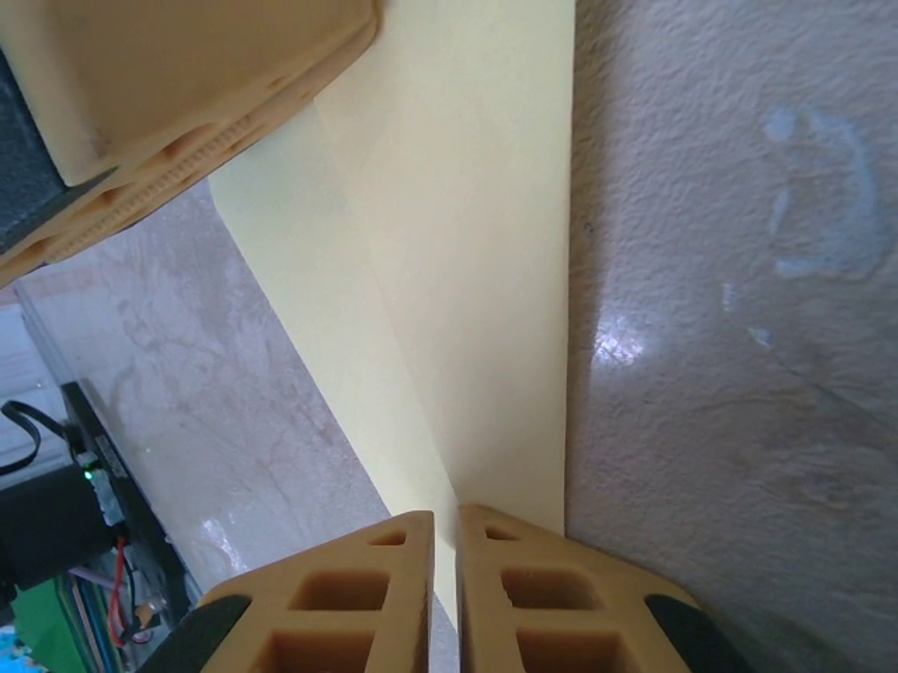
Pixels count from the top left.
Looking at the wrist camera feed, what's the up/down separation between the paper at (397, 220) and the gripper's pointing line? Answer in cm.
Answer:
up by 5.0
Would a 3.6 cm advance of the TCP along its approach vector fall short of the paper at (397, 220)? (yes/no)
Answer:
No.
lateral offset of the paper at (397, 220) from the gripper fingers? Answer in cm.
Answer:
left by 0.8
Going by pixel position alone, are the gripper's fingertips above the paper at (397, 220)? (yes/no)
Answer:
No.
